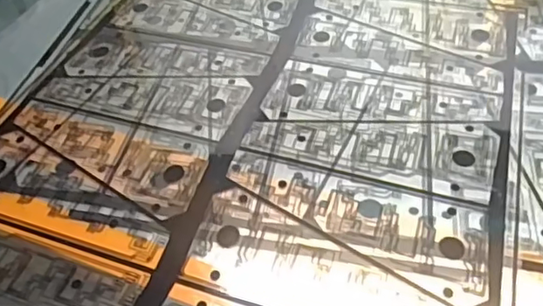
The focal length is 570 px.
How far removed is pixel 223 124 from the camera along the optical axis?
390 millimetres

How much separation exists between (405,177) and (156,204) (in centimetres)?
15.1

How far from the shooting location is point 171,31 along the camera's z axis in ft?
1.531

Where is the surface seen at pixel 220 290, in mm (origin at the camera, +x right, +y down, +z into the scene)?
(-28, 71, 309)

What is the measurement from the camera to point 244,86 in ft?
1.366

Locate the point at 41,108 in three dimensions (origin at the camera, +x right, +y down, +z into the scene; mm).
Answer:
(-171, -33, 411)

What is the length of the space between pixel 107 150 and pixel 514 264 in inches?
9.90

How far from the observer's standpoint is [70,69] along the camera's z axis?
439 mm

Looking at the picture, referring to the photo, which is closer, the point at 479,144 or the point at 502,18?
the point at 479,144

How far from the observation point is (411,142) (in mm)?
371

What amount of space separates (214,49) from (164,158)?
4.61 inches

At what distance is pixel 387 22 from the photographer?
1.505 feet

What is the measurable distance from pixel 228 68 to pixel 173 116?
0.206 ft

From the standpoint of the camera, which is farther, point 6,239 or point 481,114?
point 481,114

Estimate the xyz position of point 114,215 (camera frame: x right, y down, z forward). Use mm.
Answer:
(-94, 36, 342)

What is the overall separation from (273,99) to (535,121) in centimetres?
17.2

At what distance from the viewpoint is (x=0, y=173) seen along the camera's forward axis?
1.218ft

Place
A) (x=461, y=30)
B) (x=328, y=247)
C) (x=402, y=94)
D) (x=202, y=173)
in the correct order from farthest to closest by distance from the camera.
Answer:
1. (x=461, y=30)
2. (x=402, y=94)
3. (x=202, y=173)
4. (x=328, y=247)

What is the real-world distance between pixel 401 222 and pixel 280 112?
0.114 metres

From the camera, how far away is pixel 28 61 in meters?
0.446

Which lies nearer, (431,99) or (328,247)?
(328,247)

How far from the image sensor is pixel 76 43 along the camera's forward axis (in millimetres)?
464

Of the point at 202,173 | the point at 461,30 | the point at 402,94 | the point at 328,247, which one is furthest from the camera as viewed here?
the point at 461,30
